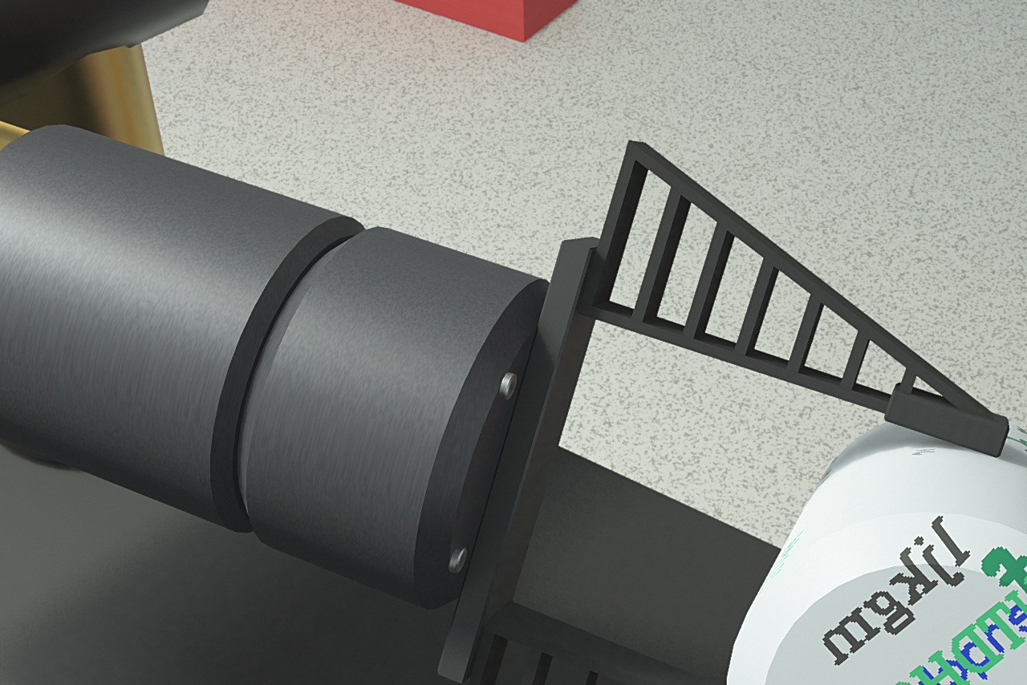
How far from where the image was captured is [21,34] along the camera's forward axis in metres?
0.38

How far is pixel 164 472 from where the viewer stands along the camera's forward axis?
281 millimetres

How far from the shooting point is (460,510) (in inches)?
10.46

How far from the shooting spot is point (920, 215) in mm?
1664

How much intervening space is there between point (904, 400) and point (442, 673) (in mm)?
102

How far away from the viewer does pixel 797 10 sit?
201.8cm

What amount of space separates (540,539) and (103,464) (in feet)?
0.61

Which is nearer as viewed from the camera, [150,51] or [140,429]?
[140,429]

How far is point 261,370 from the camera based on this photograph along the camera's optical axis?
27.0 cm

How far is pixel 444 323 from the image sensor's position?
10.46 inches

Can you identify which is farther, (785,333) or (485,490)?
(785,333)

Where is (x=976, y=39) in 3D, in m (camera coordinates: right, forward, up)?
(0.610, 1.951, 0.400)

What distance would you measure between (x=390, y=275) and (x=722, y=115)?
1.60 metres

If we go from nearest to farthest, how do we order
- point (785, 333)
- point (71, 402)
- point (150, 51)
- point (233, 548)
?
point (71, 402) → point (233, 548) → point (785, 333) → point (150, 51)

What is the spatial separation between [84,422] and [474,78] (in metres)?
1.66

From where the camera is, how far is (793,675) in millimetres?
212

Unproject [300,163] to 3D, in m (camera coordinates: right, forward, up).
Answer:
(-0.255, 1.767, 0.214)

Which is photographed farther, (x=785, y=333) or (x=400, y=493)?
(x=785, y=333)

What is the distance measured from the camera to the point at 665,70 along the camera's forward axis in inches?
75.16

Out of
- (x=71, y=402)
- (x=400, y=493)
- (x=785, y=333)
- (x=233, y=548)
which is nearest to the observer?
(x=400, y=493)

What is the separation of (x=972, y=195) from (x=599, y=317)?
4.968ft

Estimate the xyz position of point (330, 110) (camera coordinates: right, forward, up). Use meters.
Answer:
(-0.230, 1.853, 0.291)

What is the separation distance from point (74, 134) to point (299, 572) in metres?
0.18
